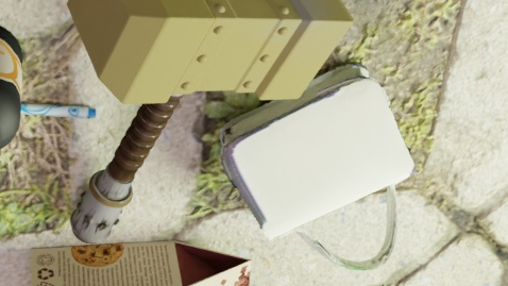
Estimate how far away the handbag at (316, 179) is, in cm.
86.2
